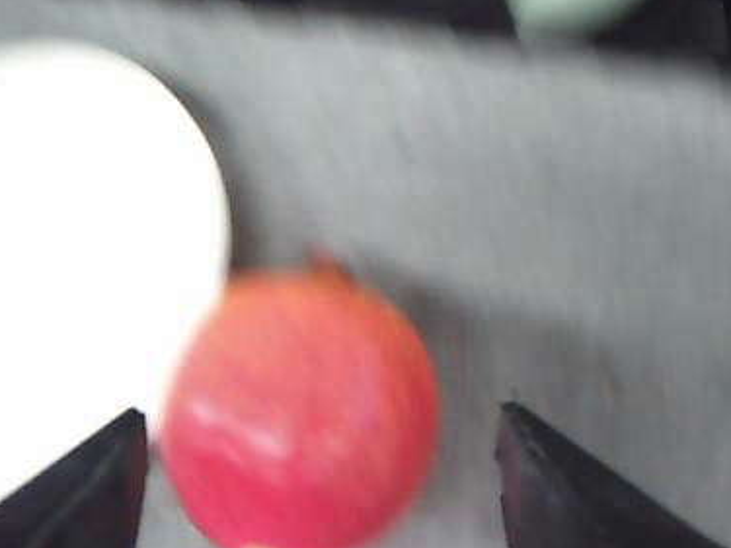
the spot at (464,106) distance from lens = 311 mm
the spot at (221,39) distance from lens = 355 mm
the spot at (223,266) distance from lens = 293 mm
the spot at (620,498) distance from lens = 99 mm
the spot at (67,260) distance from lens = 335 mm
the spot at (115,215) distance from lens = 334 mm
